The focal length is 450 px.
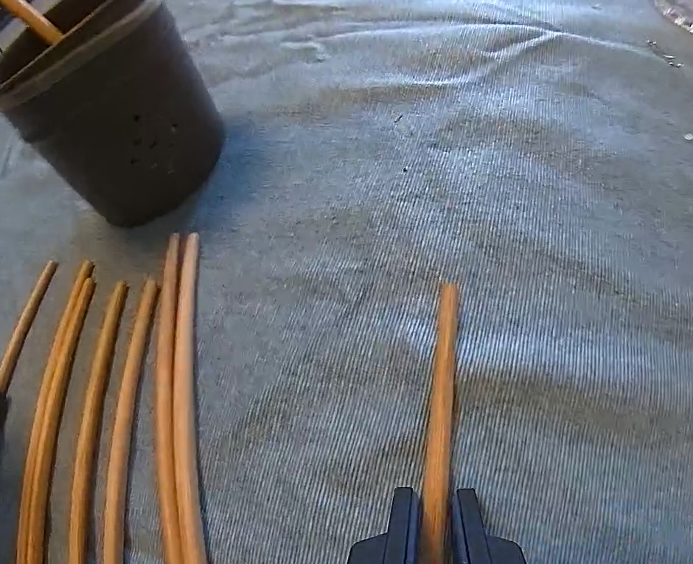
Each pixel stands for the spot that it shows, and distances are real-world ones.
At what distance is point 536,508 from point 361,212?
0.387 feet

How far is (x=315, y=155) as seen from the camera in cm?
19.0

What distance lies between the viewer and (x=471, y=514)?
93 millimetres

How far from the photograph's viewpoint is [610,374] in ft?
0.396

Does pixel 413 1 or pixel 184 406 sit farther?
pixel 413 1

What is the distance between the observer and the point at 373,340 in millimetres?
143

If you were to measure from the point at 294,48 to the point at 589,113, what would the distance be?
16.4 centimetres

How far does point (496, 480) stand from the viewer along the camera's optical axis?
0.114 meters

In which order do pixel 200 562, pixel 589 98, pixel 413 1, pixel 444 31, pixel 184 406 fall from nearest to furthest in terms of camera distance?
pixel 200 562 < pixel 184 406 < pixel 589 98 < pixel 444 31 < pixel 413 1

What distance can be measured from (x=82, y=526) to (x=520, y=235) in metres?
0.193

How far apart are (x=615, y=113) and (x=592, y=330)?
11.5 centimetres

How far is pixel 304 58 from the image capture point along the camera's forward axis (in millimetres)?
233

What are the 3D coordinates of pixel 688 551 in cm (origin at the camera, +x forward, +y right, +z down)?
(8.7, 10.1, 7.6)

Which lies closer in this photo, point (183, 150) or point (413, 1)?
point (183, 150)

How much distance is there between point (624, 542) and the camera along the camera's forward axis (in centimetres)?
9.5

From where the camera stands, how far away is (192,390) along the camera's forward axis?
149 millimetres

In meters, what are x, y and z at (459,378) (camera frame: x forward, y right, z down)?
(0.131, 0.034, 0.029)

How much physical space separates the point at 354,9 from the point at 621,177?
196 millimetres

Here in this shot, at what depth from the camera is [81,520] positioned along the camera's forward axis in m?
0.132

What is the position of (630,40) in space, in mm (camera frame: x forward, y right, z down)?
(205, 155, -157)

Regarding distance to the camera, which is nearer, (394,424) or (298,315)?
(394,424)

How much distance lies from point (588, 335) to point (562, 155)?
0.080 metres

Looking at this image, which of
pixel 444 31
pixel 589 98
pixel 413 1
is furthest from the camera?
pixel 413 1
